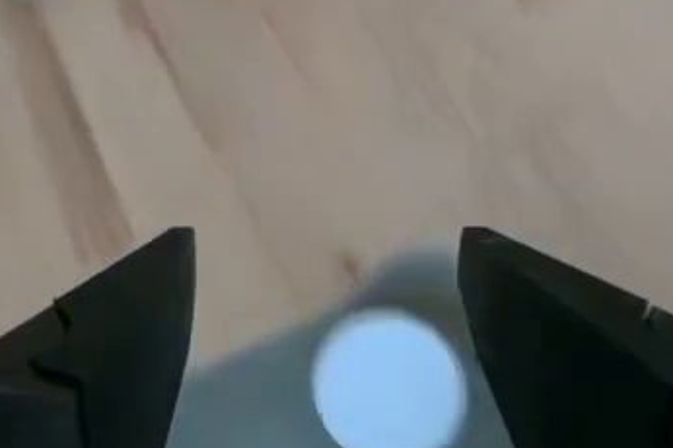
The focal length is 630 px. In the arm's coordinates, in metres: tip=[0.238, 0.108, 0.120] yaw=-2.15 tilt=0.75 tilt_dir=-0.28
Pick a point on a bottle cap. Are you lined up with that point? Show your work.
Bottle cap: at (388, 382)
Going straight down, the gripper lands at: (388, 313)
Offset right in the image ≈ 0.004 m
Offset up in the image ≈ -0.023 m
Image right, in the arm's axes = (cos(yaw), sin(yaw)) = (cos(-2.15), sin(-2.15)) = (-0.547, -0.837)
Image up, in the arm's axes = (-sin(yaw), cos(yaw)) = (0.837, -0.547)
Move = offset right × image right + offset up × image up = 0.004 × (-0.547, -0.837) + (-0.023) × (0.837, -0.547) = (-0.021, 0.009) m
New position = tip + move = (0.238, 0.108) + (-0.021, 0.009) = (0.217, 0.117) m
Length of the move = √((-0.021)² + 0.009²) = 0.023 m
Lined up (within 0.02 m)? 0.023 ≥ 0.02, so no
